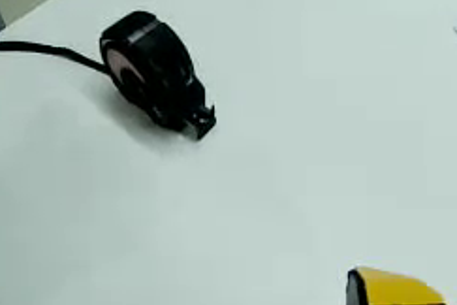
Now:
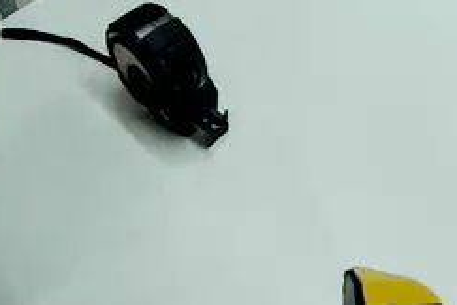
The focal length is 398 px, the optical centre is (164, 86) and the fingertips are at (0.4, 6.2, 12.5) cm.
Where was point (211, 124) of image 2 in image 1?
[200, 119]
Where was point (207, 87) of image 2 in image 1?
[195, 84]
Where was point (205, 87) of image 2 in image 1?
[193, 84]
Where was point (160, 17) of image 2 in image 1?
[149, 23]
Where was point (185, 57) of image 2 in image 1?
[173, 56]
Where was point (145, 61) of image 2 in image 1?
[137, 63]
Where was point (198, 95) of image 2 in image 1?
[187, 91]
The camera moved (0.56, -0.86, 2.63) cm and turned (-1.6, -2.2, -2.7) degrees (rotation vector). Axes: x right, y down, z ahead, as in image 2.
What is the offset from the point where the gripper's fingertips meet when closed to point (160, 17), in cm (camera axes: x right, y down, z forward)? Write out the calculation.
Same point in image 1: (149, 23)
Lens distortion: small
Corrected for the turn = (149, 23) rotated by (1.6, 2.2, 2.7) degrees = (168, 11)
Parallax in x = 168 - 160 = 8 px, too small to triangulate
Depth by eye: about 28.1 cm
Right of the camera = (x - centre x) * depth / focal length = (160 - 164) * 28.1 / 398 = -0.3 cm
Down from the camera = (y - centre y) * depth / focal length = (17 - 86) * 28.1 / 398 = -4.9 cm
From the fingertips = (right, down, depth) - fingertips = (-0.3, -4.9, 28.1) - (0.4, 6.2, 12.5) = (-0.7, -11.1, 15.6) cm
Between the fingers? no
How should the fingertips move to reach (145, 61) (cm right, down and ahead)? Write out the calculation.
Same point in image 1: (137, 63)
Lens distortion: too large to triangulate
Depth by eye: about 27.5 cm
Right of the camera = (x - centre x) * depth / focal length = (145 - 164) * 27.5 / 398 = -1.3 cm
Down from the camera = (y - centre y) * depth / focal length = (61 - 86) * 27.5 / 398 = -1.7 cm
From the fingertips = (right, down, depth) - fingertips = (-1.3, -1.7, 27.5) - (0.4, 6.2, 12.5) = (-1.7, -7.9, 15.0) cm
Between the fingers? no
